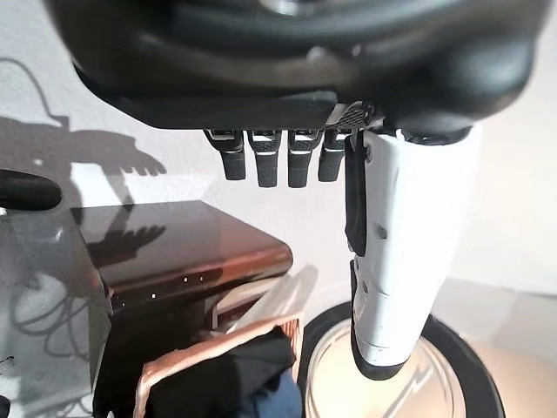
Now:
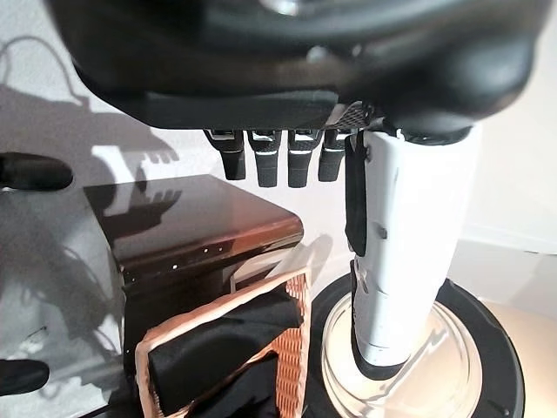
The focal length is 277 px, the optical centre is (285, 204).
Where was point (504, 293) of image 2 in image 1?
[485, 331]
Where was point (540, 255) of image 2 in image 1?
[516, 293]
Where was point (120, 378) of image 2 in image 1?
[88, 415]
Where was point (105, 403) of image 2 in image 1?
out of view
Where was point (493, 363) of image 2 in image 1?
[477, 401]
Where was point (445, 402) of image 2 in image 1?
out of view
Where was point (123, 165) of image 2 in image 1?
[113, 188]
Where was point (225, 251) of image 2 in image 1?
[212, 279]
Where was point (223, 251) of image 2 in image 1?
[210, 279]
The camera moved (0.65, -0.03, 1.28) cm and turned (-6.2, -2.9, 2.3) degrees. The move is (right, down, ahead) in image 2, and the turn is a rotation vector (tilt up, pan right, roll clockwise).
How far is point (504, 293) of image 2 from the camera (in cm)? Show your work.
Same point in image 1: (485, 331)
Lens distortion: small
Without the rotation = (485, 331) rotated by (6.2, 2.9, -2.3) degrees = (503, 292)
Parallax in x = 503 - 504 = -1 px, too small to triangulate
Estimated depth ~ 113.0 cm
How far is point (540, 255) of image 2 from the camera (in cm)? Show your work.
Same point in image 1: (516, 293)
Lens distortion: small
Without the rotation = (516, 293) rotated by (6.2, 2.9, -2.3) degrees = (537, 254)
Parallax in x = 537 - 540 = -3 px, too small to triangulate
Estimated depth ~ 143.7 cm
